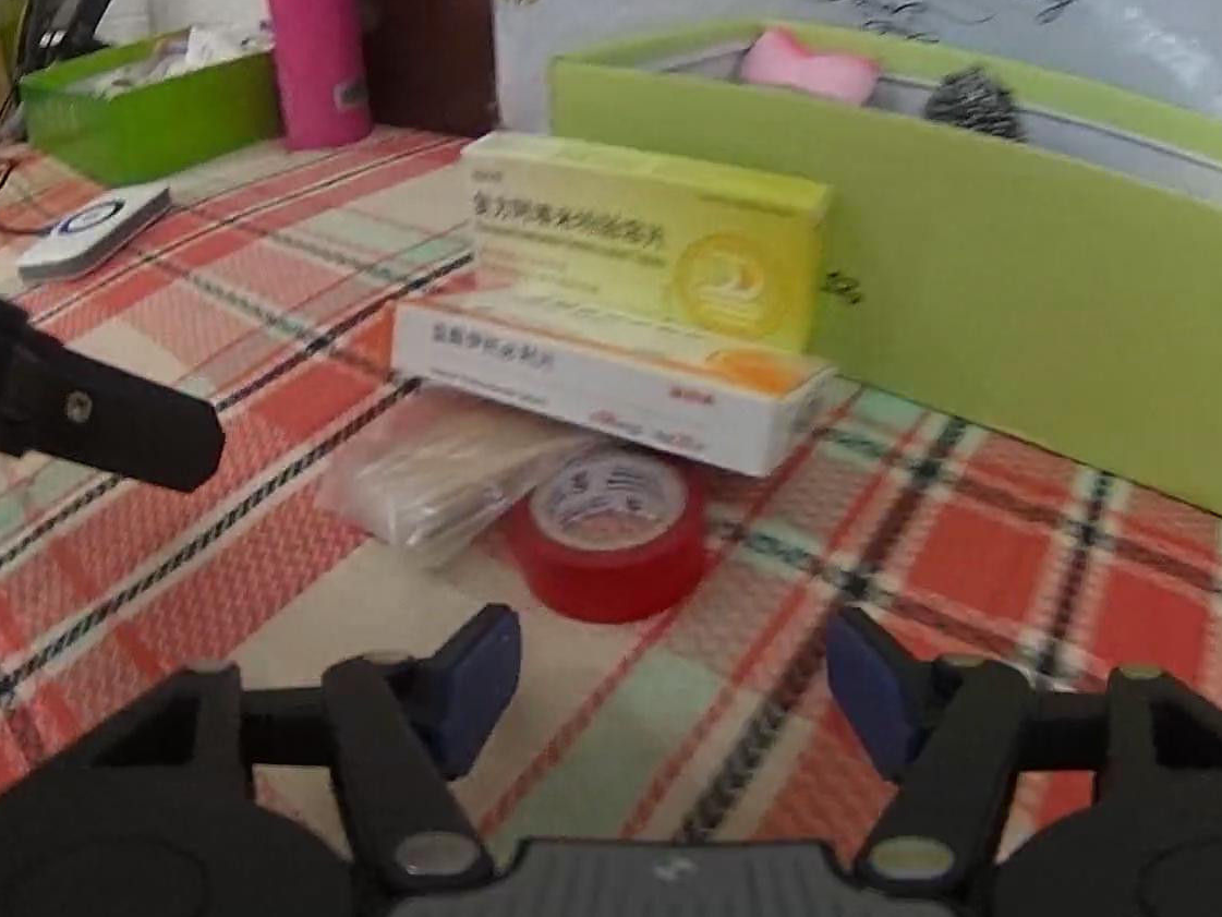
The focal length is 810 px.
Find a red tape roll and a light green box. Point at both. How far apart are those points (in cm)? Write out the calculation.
Red tape roll: at (605, 542), depth ≈ 18.0 cm
Light green box: at (1084, 310), depth ≈ 20.3 cm
Gap across the image ≈ 14.1 cm
Depth gap = 20.3 - 18.0 = 2.3 cm
Total distance = √(gap across the image² + depth gap²) = √(14.1² + 2.3²) = 14.3 cm
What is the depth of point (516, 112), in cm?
48.2
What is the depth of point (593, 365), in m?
0.194
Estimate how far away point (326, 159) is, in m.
0.465
